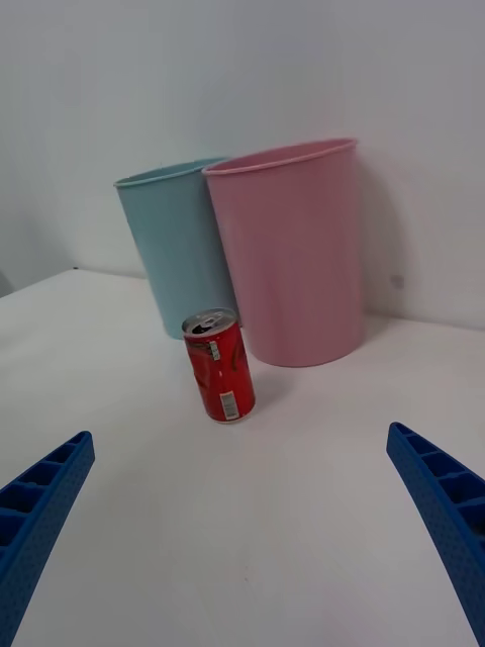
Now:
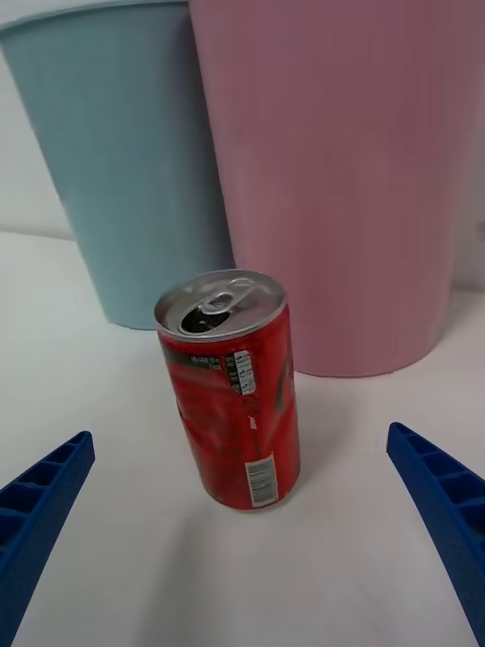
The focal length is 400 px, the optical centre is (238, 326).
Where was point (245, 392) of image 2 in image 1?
[215, 359]
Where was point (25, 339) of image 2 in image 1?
[118, 344]
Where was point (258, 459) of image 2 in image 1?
[224, 392]
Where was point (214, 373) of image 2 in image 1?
[203, 350]
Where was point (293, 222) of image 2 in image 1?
[257, 283]
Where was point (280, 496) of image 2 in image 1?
[240, 415]
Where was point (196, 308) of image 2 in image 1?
[199, 325]
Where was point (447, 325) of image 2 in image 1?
[366, 339]
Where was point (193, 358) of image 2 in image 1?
[195, 344]
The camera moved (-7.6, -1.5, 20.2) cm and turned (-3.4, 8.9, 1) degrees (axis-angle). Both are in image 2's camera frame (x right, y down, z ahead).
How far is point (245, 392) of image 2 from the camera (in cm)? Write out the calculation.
In image 1: (215, 359)
Lens distortion: small
Without the rotation = (215, 359) rotated by (3.4, -8.9, -1) degrees = (152, 337)
Shift in x = 152 - 245 = -93 px
Pixels from centre = 152 - 238 = -86 px
Depth = (focal length · move right - pixels from centre · move ahead) / shift = (400 · (-7.6) - (-86) · 20.2) / (-93) = (-3040 - (-1737.2)) / (-93) = -1302.8 / (-93) = 14.0 cm
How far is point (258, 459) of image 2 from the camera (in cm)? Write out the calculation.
In image 1: (224, 392)
Lens distortion: small
Without the rotation = (224, 392) rotated by (3.4, -8.9, -1) degrees = (162, 369)
Shift in x = 162 - 258 = -96 px
Pixels from centre = 162 - 238 = -76 px
Depth = (focal length · move right - pixels from centre · move ahead) / shift = (400 · (-7.6) - (-76) · 20.2) / (-96) = (-3040 - (-1535.2)) / (-96) = -1504.8 / (-96) = 15.7 cm
